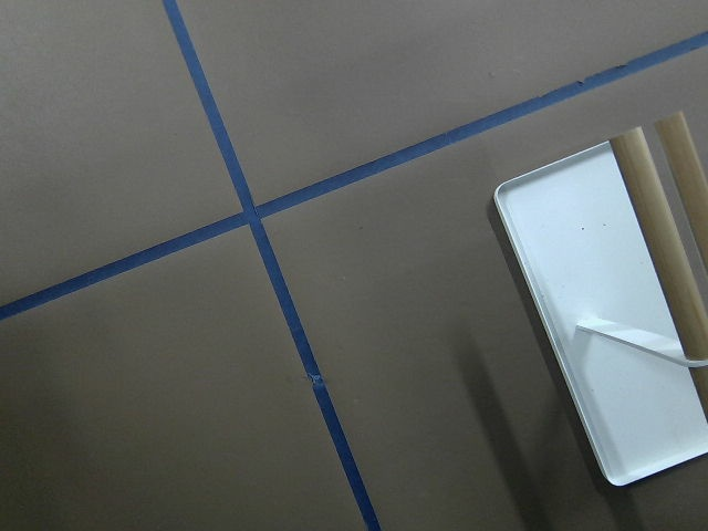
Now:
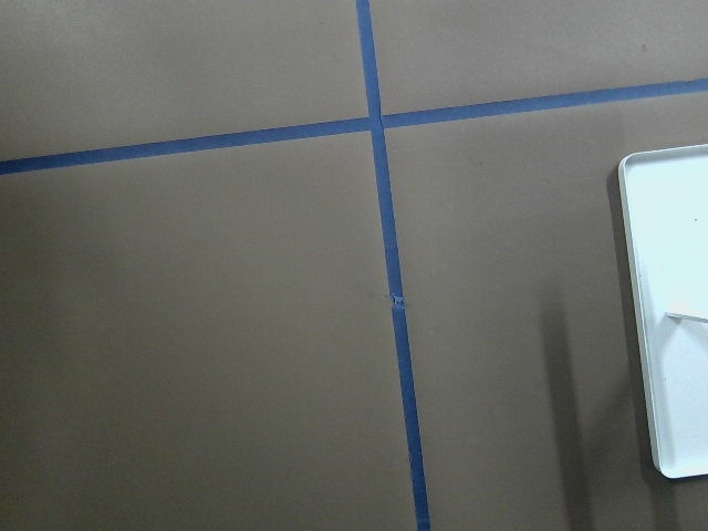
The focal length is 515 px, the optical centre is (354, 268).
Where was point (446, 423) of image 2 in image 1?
[392, 484]
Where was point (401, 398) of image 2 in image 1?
[343, 472]
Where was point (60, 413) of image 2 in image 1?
out of view
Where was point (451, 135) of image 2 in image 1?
[326, 208]
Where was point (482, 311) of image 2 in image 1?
[399, 368]
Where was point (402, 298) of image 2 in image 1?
[319, 375]
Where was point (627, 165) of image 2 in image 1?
[502, 194]
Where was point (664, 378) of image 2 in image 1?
[591, 389]
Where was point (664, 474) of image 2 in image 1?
[615, 482]
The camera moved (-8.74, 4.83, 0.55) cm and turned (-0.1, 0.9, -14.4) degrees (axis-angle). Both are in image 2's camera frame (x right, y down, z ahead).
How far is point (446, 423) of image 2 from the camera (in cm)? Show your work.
Match in image 1: (392, 484)
Lens distortion: small
With the camera's turn undone = (392, 484) rotated by (0.1, -0.9, 14.4) degrees = (329, 485)
Parallax in x = 329 - 446 = -117 px
Pixels from centre = 329 - 354 = -25 px
Depth = (focal length * move right - pixels from centre * move ahead) / parallax = (515 * (-8.74) - (-25) * 0.55) / (-117) = (-4501.1 - (-13.75)) / (-117) = -4487.35 / (-117) = 38.4 cm
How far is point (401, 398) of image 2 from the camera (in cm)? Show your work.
Match in image 1: (343, 472)
Lens distortion: small
With the camera's turn undone = (343, 472) rotated by (0.1, -0.9, 14.4) degrees = (285, 461)
Parallax in x = 285 - 401 = -116 px
Pixels from centre = 285 - 354 = -69 px
Depth = (focal length * move right - pixels from centre * move ahead) / parallax = (515 * (-8.74) - (-69) * 0.55) / (-116) = (-4501.1 - (-37.95)) / (-116) = -4463.15 / (-116) = 38.5 cm
